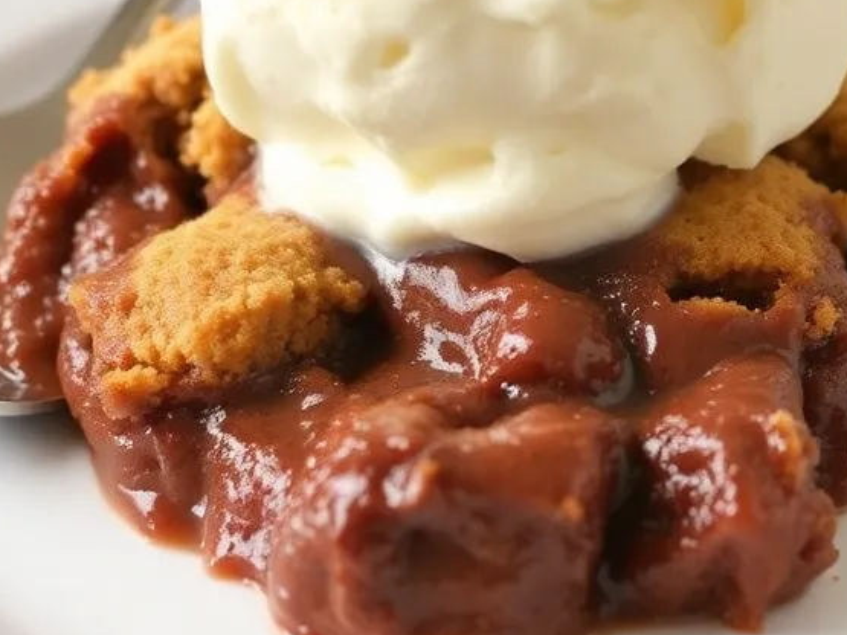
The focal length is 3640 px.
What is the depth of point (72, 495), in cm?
37.7
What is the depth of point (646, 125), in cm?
36.7
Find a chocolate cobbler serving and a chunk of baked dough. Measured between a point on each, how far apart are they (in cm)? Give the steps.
Chocolate cobbler serving: pixel (513, 199), depth: about 36.6 cm
Chunk of baked dough: pixel (209, 306), depth: about 36.7 cm
Difference in the image plane: about 3.2 cm
Depth difference = 36.7 - 36.6 = 0.1 cm
Total distance = sqrt(difference in the image plane^2 + depth difference^2) = sqrt(3.2^2 + 0.1^2) = 3.2 cm
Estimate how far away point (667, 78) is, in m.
0.37
